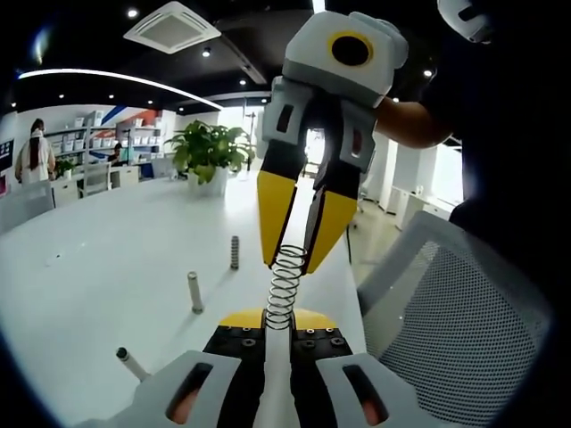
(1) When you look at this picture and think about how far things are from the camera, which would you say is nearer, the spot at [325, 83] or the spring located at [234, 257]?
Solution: the spot at [325, 83]
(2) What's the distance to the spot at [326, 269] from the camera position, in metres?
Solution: about 0.338 meters
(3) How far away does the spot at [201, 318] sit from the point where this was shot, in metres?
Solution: about 0.194 meters
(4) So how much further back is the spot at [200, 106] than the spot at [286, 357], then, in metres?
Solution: about 5.063 meters
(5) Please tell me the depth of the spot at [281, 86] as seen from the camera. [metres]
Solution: about 0.110 meters
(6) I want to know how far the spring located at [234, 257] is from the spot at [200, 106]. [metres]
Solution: about 6.945 meters
